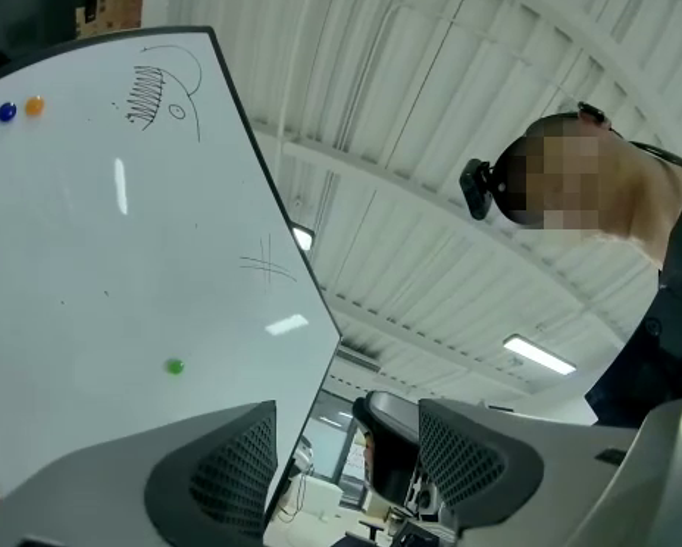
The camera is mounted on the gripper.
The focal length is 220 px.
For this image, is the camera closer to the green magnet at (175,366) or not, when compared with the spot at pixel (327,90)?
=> Yes.
